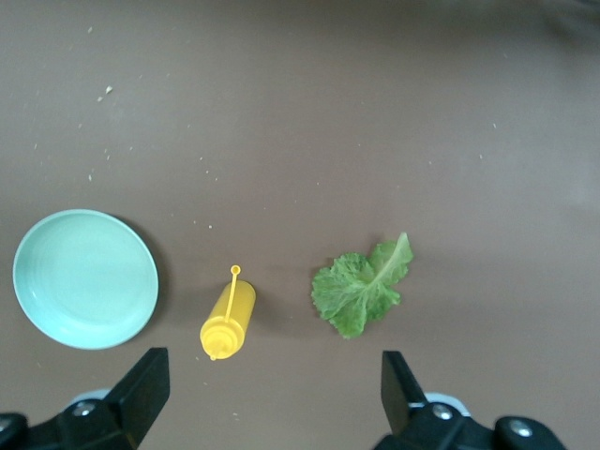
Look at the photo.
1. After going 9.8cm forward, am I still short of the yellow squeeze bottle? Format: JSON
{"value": true}
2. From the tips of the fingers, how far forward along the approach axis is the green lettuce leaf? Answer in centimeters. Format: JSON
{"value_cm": 34.8}
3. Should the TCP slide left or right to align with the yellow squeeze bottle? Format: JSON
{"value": "left"}
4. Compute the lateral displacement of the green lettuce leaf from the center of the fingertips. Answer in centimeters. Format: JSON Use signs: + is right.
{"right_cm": 8.7}
